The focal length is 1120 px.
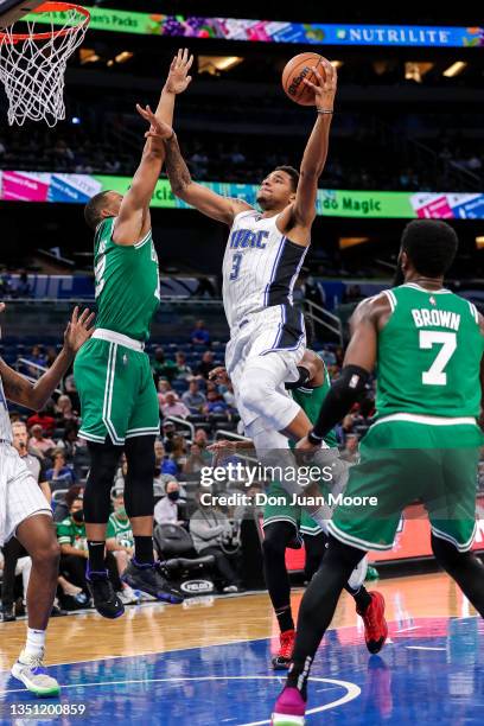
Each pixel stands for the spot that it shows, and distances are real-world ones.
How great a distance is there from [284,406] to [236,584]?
819cm

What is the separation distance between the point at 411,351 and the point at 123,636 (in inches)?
241

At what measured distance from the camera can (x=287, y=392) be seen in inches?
300

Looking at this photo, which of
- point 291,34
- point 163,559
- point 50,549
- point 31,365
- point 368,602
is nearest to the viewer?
point 50,549

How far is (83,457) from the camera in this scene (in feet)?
59.6

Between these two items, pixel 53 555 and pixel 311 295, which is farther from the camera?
pixel 311 295

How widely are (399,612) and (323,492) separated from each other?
453cm

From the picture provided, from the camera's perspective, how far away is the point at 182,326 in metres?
29.6

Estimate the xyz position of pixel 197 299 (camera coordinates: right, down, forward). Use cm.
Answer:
(-124, -176, 3106)

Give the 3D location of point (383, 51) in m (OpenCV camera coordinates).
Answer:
(4.86, -10.67, 38.31)

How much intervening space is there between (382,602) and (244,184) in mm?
25126

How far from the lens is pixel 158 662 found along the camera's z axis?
8.81 meters

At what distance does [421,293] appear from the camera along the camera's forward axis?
5703 mm

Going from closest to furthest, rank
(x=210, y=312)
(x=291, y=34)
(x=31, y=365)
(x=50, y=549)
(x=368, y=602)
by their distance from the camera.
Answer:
(x=50, y=549) → (x=368, y=602) → (x=31, y=365) → (x=210, y=312) → (x=291, y=34)

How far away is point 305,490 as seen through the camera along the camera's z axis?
7672 mm

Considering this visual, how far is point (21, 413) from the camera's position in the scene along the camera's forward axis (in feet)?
71.4

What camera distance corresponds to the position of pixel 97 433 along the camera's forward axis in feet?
23.8

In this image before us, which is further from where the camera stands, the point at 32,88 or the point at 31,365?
the point at 31,365

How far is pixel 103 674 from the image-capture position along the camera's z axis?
27.2ft

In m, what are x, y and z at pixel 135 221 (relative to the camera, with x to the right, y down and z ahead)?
(-0.69, -0.92, 7.28)

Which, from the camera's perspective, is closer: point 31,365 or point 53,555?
point 53,555

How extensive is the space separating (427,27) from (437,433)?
34.9 meters

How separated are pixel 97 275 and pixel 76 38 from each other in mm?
2931
